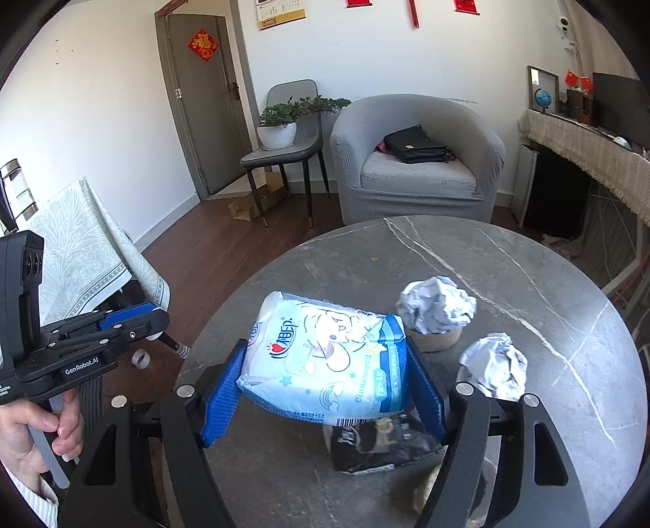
(1) Estimate how far from the lens the spot at pixel 141,150 is.
Solution: Approx. 139 cm.
(2) Kindly provide the distance between the spot at pixel 490,179 and the spot at pixel 359,470.
Solution: Approx. 101 cm.
(3) Estimate the camera's range to the spot at pixel 490,179.
Solution: Approx. 76 cm.
